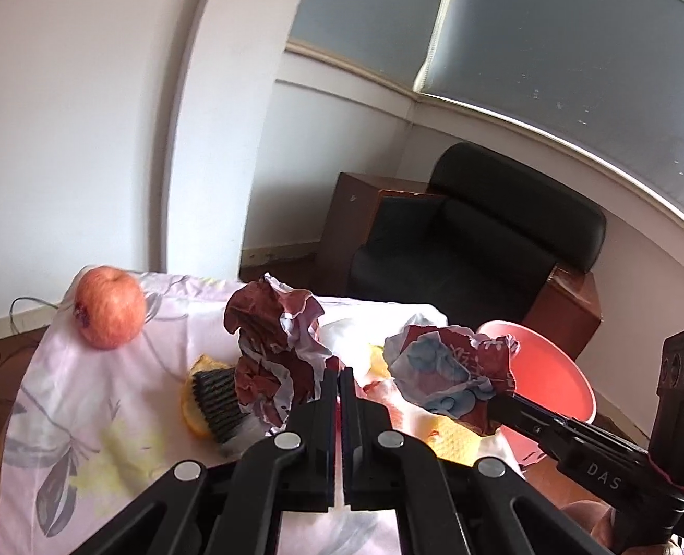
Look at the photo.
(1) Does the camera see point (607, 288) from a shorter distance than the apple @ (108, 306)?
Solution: No
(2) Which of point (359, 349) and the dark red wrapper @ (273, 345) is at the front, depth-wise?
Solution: The dark red wrapper @ (273, 345)
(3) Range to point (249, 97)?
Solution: Approx. 79.7 cm
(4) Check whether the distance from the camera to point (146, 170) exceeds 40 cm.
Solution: Yes
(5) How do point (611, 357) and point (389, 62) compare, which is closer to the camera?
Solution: Point (611, 357)
